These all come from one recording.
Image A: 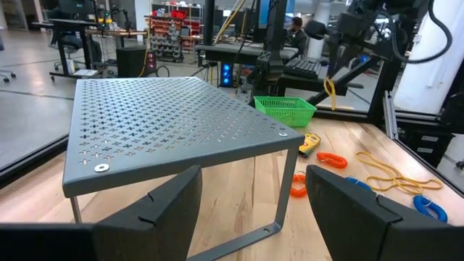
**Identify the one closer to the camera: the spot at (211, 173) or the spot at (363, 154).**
spot at (211, 173)

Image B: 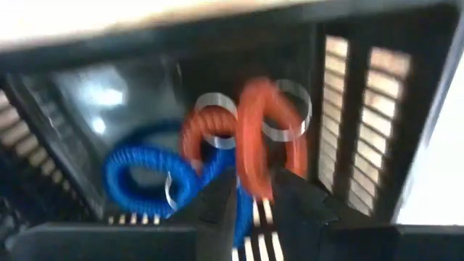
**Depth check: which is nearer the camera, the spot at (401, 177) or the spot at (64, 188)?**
spot at (401, 177)

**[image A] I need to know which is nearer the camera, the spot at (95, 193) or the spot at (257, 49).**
spot at (95, 193)

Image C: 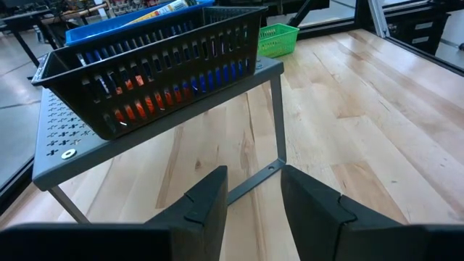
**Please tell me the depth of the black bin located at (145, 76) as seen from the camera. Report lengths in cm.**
14.9

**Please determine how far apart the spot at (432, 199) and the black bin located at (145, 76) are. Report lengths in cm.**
27.7

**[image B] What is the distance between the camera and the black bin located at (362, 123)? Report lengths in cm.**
8.7

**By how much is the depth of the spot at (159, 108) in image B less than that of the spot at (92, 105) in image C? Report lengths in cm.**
3.5

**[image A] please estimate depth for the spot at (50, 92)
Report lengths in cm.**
316.5

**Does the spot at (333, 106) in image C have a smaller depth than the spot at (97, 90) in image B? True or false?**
false

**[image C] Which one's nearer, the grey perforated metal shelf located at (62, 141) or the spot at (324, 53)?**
grey perforated metal shelf located at (62, 141)

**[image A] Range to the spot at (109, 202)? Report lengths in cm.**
32.5

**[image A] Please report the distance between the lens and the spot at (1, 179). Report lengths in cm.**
34.0

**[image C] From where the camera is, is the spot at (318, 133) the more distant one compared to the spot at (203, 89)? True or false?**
true

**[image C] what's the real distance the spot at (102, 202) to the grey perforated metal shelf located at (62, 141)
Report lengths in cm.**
16.1

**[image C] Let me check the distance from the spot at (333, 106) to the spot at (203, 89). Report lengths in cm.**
27.1

